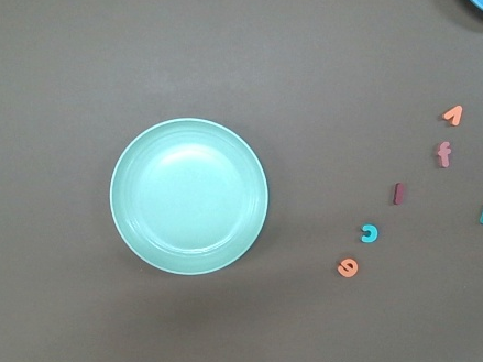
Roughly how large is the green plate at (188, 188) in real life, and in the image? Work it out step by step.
Actual size ≈ 19.7 cm
Edges: (133, 141), (244, 252)
Size in pixels = √((244 − 133)² + (252 − 141)²) = 157 px
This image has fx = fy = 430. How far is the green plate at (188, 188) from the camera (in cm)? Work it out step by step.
Depth = focal length × actual size ÷ size in pixels = 430 × 19.7 ÷ 157 = 54.0 cm
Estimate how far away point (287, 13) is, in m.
0.529
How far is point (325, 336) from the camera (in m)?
0.595
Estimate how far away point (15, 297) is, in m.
0.569
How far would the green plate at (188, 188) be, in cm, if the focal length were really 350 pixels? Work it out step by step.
Depth = focal length × actual size ÷ size in pixels = 350 × 19.7 ÷ 157 = 43.9 cm
